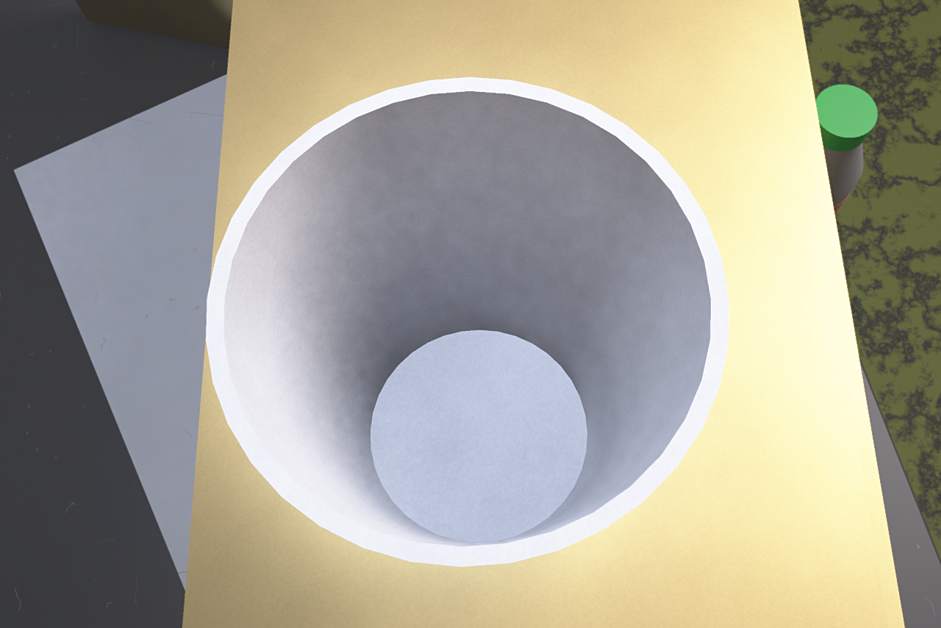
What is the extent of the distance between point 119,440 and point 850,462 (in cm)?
45.4

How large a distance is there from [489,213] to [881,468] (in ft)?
1.425

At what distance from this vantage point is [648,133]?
28.7cm

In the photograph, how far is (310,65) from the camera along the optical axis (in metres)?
0.299

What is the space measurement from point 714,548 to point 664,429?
88 millimetres

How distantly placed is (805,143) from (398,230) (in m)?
0.136

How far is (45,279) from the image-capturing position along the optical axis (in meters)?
0.623

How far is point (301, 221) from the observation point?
0.188 meters

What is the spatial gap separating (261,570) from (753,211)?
16.5cm

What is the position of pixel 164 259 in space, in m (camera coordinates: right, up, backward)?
(-0.195, 0.034, -0.623)

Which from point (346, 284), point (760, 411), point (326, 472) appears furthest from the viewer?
point (760, 411)

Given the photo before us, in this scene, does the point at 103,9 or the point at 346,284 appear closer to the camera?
the point at 346,284

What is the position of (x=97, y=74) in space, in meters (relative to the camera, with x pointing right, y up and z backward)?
(-0.258, 0.165, -0.677)

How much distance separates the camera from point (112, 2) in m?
0.660

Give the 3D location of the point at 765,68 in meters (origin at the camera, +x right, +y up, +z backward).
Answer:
(0.088, 0.073, -0.294)

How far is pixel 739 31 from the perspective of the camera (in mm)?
299

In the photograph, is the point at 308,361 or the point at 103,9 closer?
the point at 308,361

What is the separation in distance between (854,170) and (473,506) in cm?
34.4

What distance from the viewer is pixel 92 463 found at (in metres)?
0.579

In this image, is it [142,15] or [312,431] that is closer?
[312,431]

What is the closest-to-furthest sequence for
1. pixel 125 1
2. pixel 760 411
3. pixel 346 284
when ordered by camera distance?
pixel 346 284
pixel 760 411
pixel 125 1

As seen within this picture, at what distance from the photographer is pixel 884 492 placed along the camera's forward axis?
0.559 metres

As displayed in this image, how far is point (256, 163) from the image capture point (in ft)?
0.943
